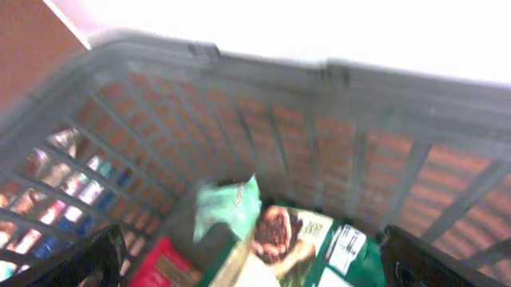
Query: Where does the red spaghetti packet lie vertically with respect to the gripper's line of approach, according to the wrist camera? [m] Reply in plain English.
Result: You need 0.232 metres down.
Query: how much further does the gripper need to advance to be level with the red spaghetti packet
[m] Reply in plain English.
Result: Something like 0.174 metres.
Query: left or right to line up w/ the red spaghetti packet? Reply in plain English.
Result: Left, judging by the image.
